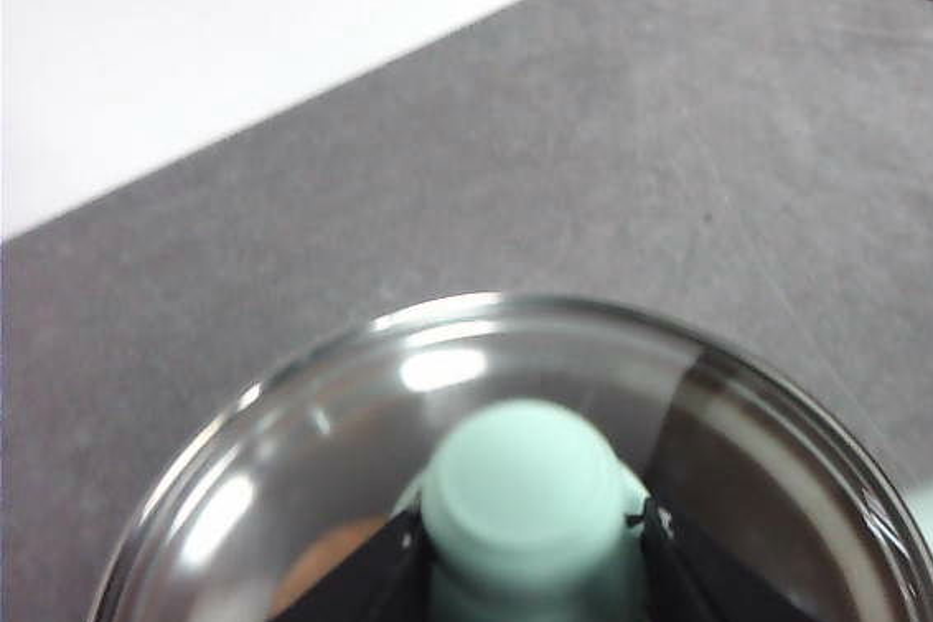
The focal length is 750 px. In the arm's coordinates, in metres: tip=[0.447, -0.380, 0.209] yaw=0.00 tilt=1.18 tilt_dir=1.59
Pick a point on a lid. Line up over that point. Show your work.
Lid: pixel (317, 449)
Going straight down, the gripper lands at: (545, 522)
Error right in the picture: about -0.056 m
Error up in the picture: about 0.043 m
Picture right, in the arm's axes = (cos(yaw), sin(yaw)) = (cos(0.00), sin(0.00)) = (1.000, 0.000)
Picture up, in the arm's axes = (-sin(yaw), cos(yaw)) = (0.000, 1.000)
Move = error right * picture right + error up * picture up = -0.056 * (1.000, 0.000) + 0.043 * (0.000, 1.000) = (-0.056, 0.043) m
Target = tip + move = (0.447, -0.380) + (-0.056, 0.043) = (0.391, -0.337) m
Distance to move = sqrt((-0.056)^2 + 0.043^2) = 0.071 m
Lined up before the move (within 0.02 m)? 0.071 >= 0.02, so no
